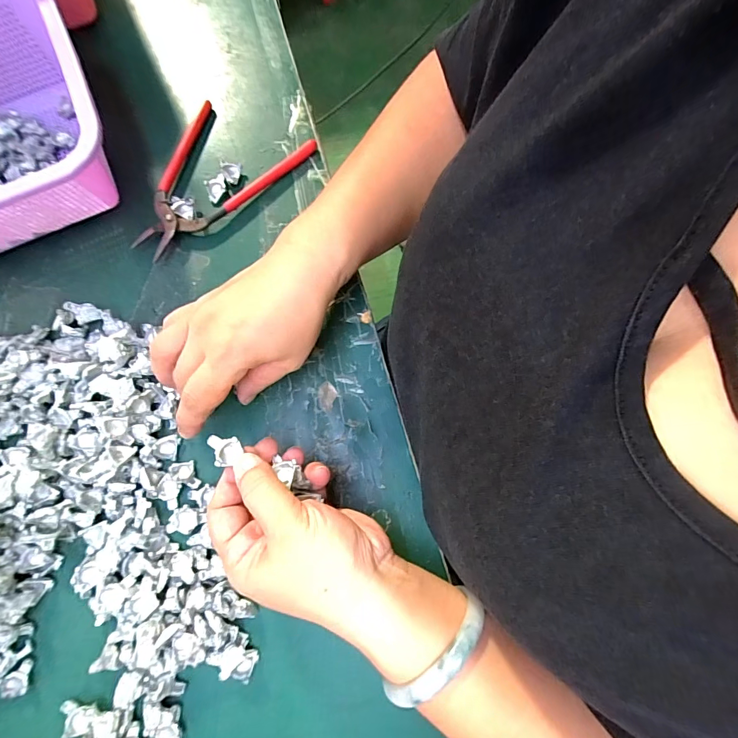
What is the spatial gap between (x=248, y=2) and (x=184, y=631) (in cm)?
53.3

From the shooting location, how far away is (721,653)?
4.17 inches

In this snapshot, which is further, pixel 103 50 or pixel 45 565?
pixel 103 50

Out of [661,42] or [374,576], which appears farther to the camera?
[374,576]

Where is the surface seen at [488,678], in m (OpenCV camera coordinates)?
(0.058, 0.149, 0.191)

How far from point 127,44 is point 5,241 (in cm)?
22.3

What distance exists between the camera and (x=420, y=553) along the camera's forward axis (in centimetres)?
26.7

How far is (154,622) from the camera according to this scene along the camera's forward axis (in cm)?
24.4

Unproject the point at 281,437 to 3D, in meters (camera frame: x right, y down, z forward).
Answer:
(-0.064, 0.050, 0.289)

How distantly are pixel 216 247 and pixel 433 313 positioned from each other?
0.705 ft

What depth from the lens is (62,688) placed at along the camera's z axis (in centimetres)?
25.7

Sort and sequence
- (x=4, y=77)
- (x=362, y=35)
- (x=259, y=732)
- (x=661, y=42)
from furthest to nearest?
(x=362, y=35)
(x=4, y=77)
(x=259, y=732)
(x=661, y=42)

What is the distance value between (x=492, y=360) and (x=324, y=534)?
0.12 metres

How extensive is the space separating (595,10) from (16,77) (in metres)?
0.44

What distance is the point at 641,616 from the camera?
119mm

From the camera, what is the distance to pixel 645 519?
12.1 cm

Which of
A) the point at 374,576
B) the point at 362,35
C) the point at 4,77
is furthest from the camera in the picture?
the point at 362,35

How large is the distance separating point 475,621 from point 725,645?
4.50 inches

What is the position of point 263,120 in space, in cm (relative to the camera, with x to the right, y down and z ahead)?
(-9.4, -22.1, 35.2)

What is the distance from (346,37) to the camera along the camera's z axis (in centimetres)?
136.4

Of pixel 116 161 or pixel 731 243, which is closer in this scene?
pixel 731 243

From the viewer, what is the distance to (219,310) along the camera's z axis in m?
0.23

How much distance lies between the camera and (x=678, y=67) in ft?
0.39
